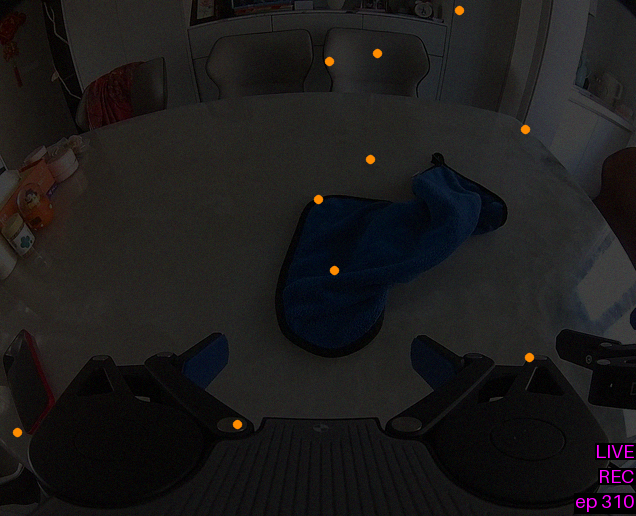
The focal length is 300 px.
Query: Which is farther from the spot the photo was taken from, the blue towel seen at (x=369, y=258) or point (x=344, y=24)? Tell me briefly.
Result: Point (x=344, y=24) is the more distant one.
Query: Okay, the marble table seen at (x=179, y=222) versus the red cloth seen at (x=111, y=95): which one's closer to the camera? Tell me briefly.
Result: Going with the marble table.
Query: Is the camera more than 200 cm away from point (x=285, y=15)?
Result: No.
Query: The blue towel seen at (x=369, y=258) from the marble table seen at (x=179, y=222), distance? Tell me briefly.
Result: Looks like 26.1 cm.
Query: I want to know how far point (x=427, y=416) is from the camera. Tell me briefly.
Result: The camera is 6.4 cm from point (x=427, y=416).
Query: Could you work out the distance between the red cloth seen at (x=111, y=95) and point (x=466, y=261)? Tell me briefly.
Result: Roughly 130.8 cm in a straight line.
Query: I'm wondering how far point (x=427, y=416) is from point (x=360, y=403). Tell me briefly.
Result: Looks like 19.0 cm.
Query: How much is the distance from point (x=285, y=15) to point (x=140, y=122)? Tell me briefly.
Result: That's roughly 87.5 cm.
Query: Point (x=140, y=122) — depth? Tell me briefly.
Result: The depth is 63.9 cm.
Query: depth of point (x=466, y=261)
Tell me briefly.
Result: I'd say 33.2 cm.
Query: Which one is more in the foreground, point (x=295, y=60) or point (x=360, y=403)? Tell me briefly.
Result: It's point (x=360, y=403).
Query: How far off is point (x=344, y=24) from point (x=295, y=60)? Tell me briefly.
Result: Estimated: 34.7 cm.
